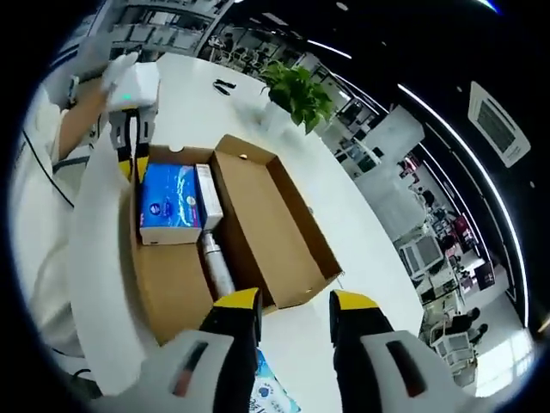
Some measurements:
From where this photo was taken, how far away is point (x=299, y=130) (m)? 1.074 metres
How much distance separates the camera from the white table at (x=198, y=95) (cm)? 60.0 centimetres
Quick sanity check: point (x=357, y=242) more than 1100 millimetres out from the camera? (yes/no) no
